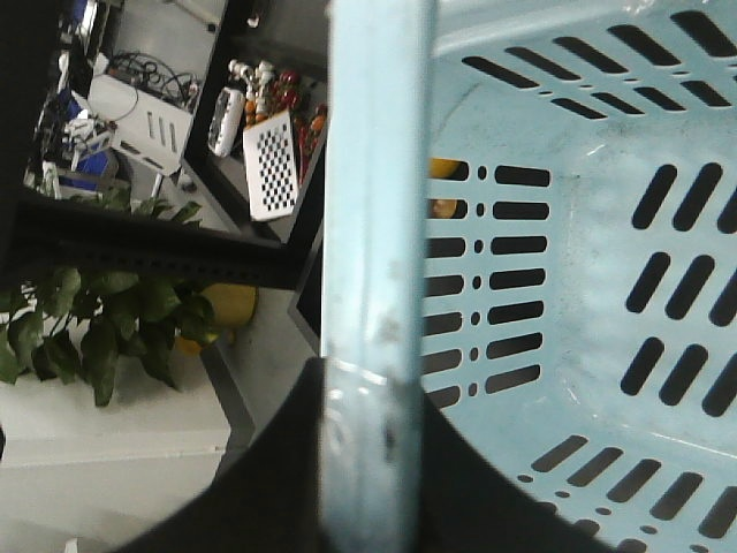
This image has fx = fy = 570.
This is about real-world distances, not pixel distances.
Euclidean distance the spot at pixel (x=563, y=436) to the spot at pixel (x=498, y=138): 6 inches
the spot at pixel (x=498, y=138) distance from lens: 10 inches
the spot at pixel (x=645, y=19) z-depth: 7 inches
